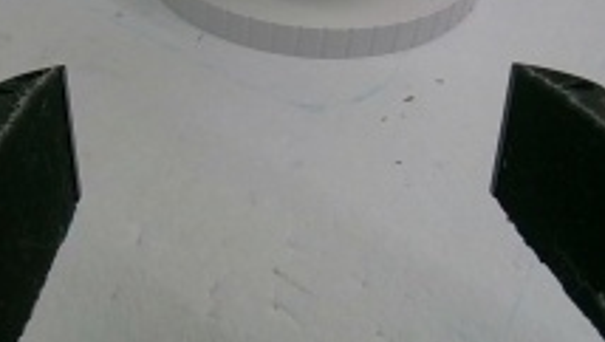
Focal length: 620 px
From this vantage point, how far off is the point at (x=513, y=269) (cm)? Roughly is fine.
About 20 cm from the camera.
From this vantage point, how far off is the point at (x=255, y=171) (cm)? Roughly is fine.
About 21 cm from the camera.
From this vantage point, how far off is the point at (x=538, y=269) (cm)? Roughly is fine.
About 20 cm from the camera.
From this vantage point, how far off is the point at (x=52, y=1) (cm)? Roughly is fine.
About 26 cm from the camera.
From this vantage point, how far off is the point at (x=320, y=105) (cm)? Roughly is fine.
About 23 cm from the camera.
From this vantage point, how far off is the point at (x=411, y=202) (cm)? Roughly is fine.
About 21 cm from the camera.
